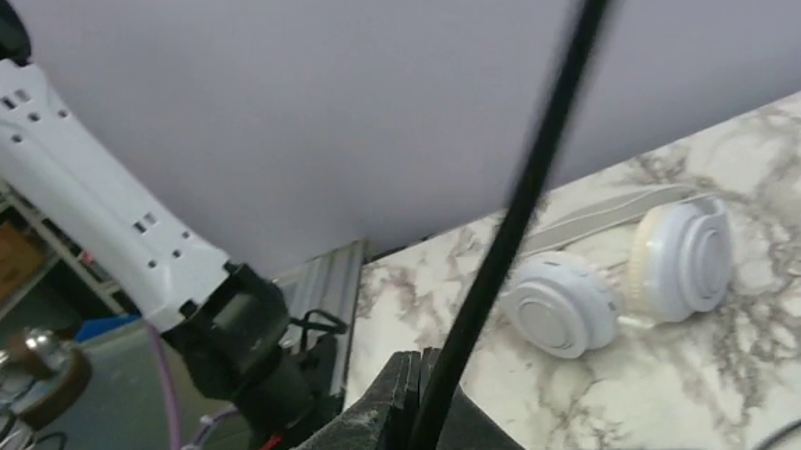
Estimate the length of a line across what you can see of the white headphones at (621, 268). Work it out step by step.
Real size ≈ 17.0 cm
Endpoints: (503, 309), (728, 231)
Size in pixels = √((728 - 503)² + (309 - 231)²) = 238 px
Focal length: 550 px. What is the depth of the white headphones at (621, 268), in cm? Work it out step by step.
Distance from the camera = focal length · real size / size in pixels = 550 · 17.0 / 238 = 39.3 cm
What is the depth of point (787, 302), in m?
0.377
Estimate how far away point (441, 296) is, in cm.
55.9
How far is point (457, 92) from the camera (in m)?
0.624
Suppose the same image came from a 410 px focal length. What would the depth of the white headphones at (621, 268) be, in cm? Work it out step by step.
Distance from the camera = focal length · real size / size in pixels = 410 · 17.0 / 238 = 29.3 cm
